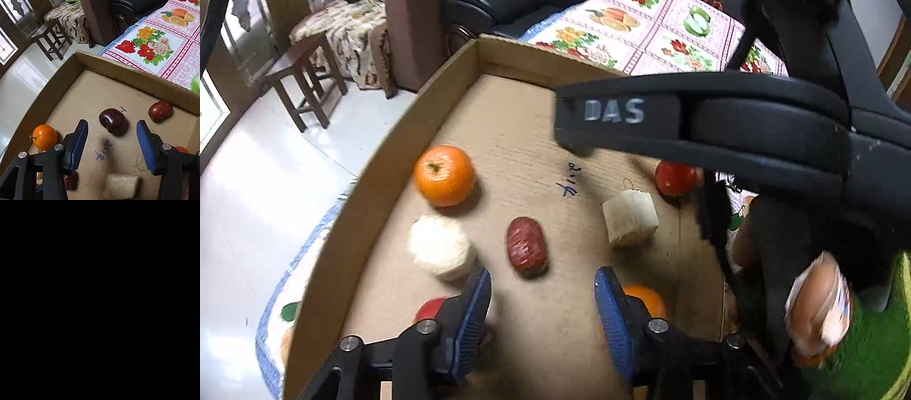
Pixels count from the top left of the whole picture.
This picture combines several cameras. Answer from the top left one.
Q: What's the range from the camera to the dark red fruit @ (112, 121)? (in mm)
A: 133mm.
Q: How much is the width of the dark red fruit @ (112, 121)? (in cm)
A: Maybe 2.9cm.
